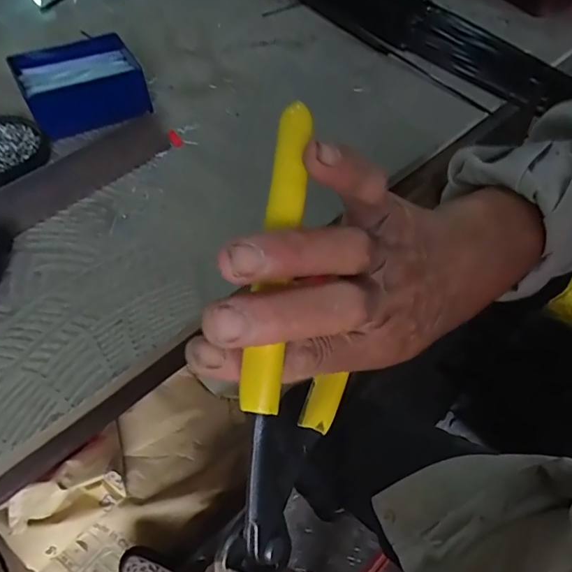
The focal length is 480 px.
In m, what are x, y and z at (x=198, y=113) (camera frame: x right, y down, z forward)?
(-0.089, -0.179, 0.543)

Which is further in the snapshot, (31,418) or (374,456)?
(374,456)

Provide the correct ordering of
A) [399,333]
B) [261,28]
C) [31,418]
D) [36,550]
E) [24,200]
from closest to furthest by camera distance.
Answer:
[399,333] → [31,418] → [24,200] → [261,28] → [36,550]

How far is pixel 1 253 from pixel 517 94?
0.551m

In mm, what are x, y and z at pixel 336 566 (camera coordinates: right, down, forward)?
(107, 589, 955)

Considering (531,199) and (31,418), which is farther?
(31,418)

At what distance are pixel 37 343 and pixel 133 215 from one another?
0.461 ft

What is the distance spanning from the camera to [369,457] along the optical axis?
52.9 cm

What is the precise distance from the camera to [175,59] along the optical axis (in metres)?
0.627

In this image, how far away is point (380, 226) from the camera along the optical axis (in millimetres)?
196

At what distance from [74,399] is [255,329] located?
0.797 feet

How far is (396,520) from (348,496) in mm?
83

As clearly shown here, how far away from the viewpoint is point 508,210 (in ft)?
0.774

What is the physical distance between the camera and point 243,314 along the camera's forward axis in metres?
0.141

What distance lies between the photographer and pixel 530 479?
0.423 meters

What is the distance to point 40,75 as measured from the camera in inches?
20.85

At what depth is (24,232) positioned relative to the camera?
43.7 cm

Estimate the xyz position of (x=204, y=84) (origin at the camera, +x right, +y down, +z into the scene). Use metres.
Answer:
(-0.087, -0.221, 0.576)

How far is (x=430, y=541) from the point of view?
444mm

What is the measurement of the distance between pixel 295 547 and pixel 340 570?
0.104 m

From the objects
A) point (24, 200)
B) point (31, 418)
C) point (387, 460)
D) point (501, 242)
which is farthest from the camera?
point (387, 460)

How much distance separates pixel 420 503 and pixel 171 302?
1.028 feet

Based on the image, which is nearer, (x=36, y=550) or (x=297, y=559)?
(x=36, y=550)
